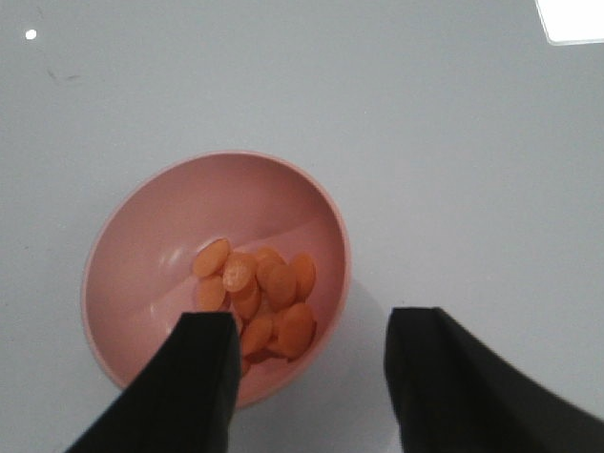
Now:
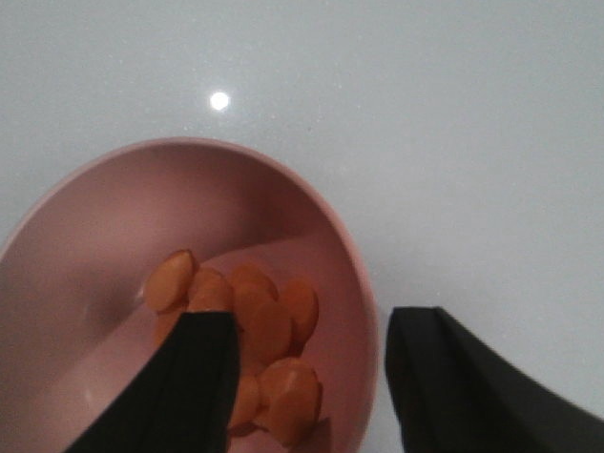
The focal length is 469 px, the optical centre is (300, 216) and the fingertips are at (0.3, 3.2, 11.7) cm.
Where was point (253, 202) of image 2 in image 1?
[274, 200]
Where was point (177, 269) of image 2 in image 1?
[217, 250]
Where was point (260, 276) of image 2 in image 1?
[276, 254]
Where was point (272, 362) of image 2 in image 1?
[281, 309]
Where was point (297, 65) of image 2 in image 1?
[307, 124]
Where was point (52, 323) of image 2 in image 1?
[133, 277]
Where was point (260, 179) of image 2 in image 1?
[280, 181]
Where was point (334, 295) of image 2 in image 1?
[328, 264]
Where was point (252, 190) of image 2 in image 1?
[274, 190]
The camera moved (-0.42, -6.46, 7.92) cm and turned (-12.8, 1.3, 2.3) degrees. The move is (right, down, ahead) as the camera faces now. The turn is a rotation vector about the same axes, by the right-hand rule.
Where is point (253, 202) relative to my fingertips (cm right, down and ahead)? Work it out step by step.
In image 1: (274, 200)
Lens distortion: small
Without the rotation = (274, 200) rotated by (12.8, -1.3, -2.3) degrees = (259, 94)
Parallax in y = 94 − 202 = -108 px
Pixels from centre = 94 − 216 = -122 px
Depth = (focal length × move down − pixels from centre × move ahead) ÷ parallax = (469 × (-6.46) − (-122) × 7.92) ÷ (-108) = (-3029.74 − (-966.24)) ÷ (-108) = -2063.5 ÷ (-108) = 19.1 cm
Right of the camera = (x − centre x) × depth ÷ focal length = (253 − 300) × 19.1 ÷ 469 = -1.9 cm
Down from the camera = (y − centre y) × depth ÷ focal length = (202 − 216) × 19.1 ÷ 469 = -0.6 cm
From the fingertips = (right, down, depth) − fingertips = (-1.9, -0.6, 19.1) − (0.3, 3.2, 11.7) = (-2.2, -3.8, 7.4) cm
If I closed now, would that point be between the fingertips? no
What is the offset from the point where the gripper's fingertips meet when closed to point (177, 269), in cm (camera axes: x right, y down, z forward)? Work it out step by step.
In image 1: (217, 250)
Lens distortion: small
Without the rotation = (217, 250) rotated by (12.8, -1.3, -2.3) degrees = (205, 148)
Parallax in y = 148 − 269 = -121 px
Pixels from centre = 148 − 216 = -68 px
Depth = (focal length × move down − pixels from centre × move ahead) ÷ parallax = (469 × (-6.46) − (-68) × 7.92) ÷ (-121) = (-3029.74 − (-538.56)) ÷ (-121) = -2491.18 ÷ (-121) = 20.6 cm
Right of the camera = (x − centre x) × depth ÷ focal length = (177 − 300) × 20.6 ÷ 469 = -5.4 cm
Down from the camera = (y − centre y) × depth ÷ focal length = (269 − 216) × 20.6 ÷ 469 = 2.3 cm
From the fingertips = (right, down, depth) − fingertips = (-5.4, 2.3, 20.6) − (0.3, 3.2, 11.7) = (-5.7, -0.9, 8.9) cm
If I closed now, would that point be between the fingertips? no
